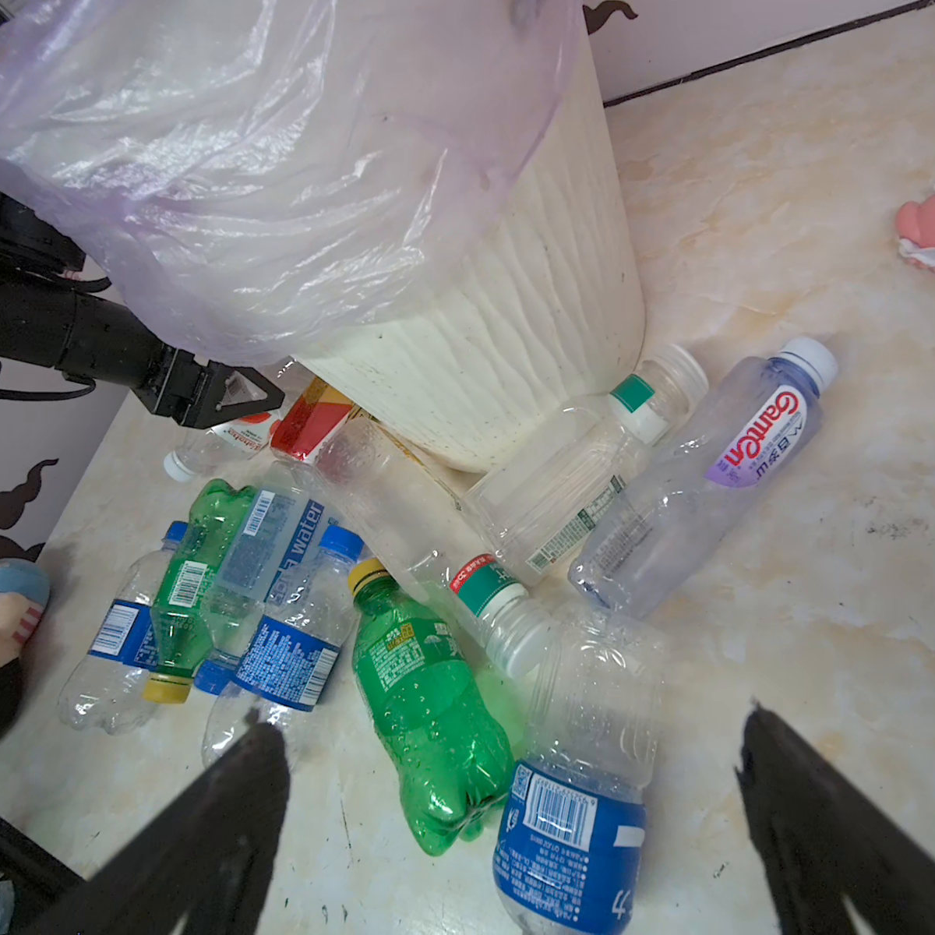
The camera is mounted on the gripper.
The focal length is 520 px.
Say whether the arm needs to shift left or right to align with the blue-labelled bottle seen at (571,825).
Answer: right
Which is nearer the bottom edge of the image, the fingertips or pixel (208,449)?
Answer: the fingertips
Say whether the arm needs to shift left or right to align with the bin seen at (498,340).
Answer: left
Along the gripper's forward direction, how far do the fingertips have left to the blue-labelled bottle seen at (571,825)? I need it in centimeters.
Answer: about 7.2 cm
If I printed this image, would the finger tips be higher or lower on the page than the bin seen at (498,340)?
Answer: lower
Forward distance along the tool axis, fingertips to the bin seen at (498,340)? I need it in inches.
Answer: about 8.1 in
